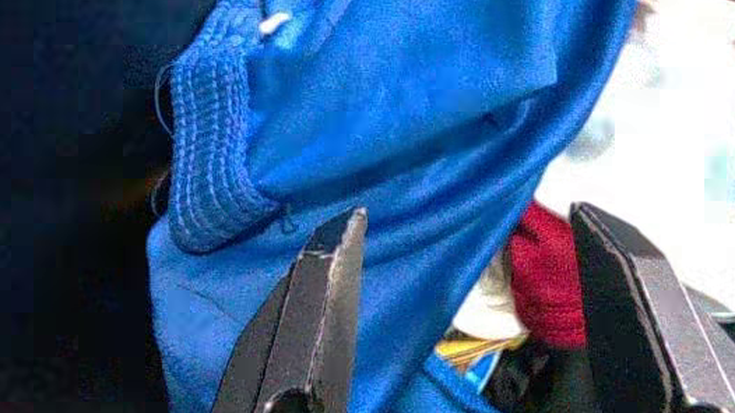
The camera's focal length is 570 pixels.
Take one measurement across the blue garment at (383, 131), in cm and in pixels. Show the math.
Physical size: about 12.6 cm
Opposite edges: (172, 85), (543, 167)
Size in pixels = sqrt((543 - 172)^2 + (167 - 85)^2) = 380 px
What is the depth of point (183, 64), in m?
0.197
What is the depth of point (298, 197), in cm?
17.5
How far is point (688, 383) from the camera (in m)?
0.065
